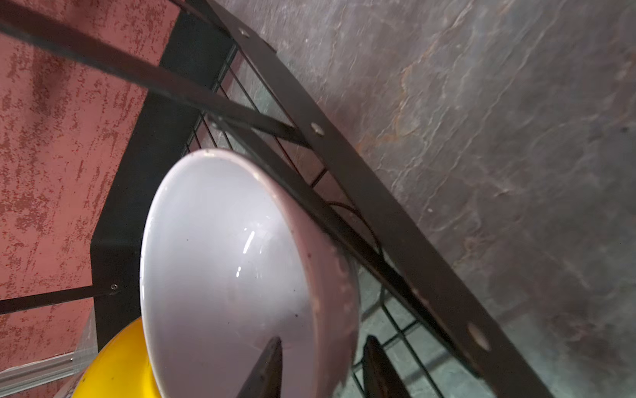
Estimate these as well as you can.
**Question:** Depth to the spot at (608, 255), please. No need to be exact.
**Answer:** The estimated depth of the spot at (608, 255) from the camera is 99 millimetres.

**Question:** The spot at (290, 359) is how far from the spot at (259, 362)? No need to be exact.
**Answer:** Measured point to point, the spot at (259, 362) and the spot at (290, 359) are 42 millimetres apart.

**Question:** Give me the direct distance from the spot at (563, 27) to the spot at (37, 209). No need to be exact.
**Answer:** Between the spot at (563, 27) and the spot at (37, 209), the distance is 591 millimetres.

**Question:** Quick one: how much further out is the spot at (68, 124) than the spot at (505, 168)? No need to be exact.
**Answer:** Relative to the spot at (505, 168), the spot at (68, 124) is further back by 222 millimetres.

**Question:** What is the depth value of the spot at (37, 209)? No need to be exact.
**Answer:** The estimated depth of the spot at (37, 209) from the camera is 383 millimetres.

**Question:** What is the distance between the spot at (505, 168) and the spot at (608, 255), measured point to point? No need to be exact.
**Answer:** The real-world distance between the spot at (505, 168) and the spot at (608, 255) is approximately 47 millimetres.

**Question:** depth of the spot at (259, 362)
No need to be exact.
**Answer:** The spot at (259, 362) is at a depth of 81 millimetres.

**Question:** Depth to the spot at (290, 359), please. No need to be exact.
**Answer:** From where the picture was taken, the spot at (290, 359) is about 117 millimetres away.

